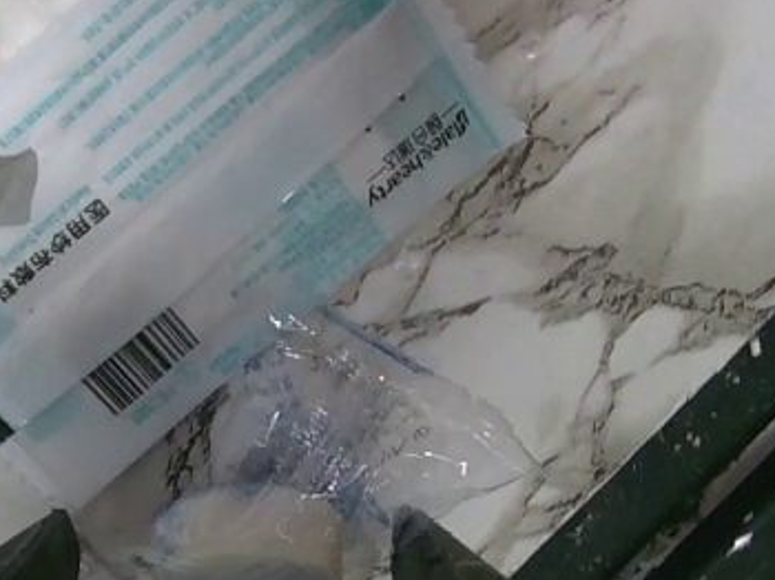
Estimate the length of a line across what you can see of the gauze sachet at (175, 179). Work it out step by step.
True span ≈ 5.8 cm
Edge pixels: (46, 31), (292, 313)
Span in the image = √((292 - 46)² + (313 - 31)²) = 374 px
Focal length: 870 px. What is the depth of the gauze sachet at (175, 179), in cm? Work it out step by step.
Distance = focal length × true span / span in the image = 870 × 5.8 / 374 = 13.5 cm
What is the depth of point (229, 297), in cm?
14.5
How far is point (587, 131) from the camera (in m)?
0.150
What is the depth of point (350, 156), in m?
0.142
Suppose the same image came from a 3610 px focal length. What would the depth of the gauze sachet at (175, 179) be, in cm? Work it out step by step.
Distance = focal length × true span / span in the image = 3610 × 5.8 / 374 = 56.0 cm
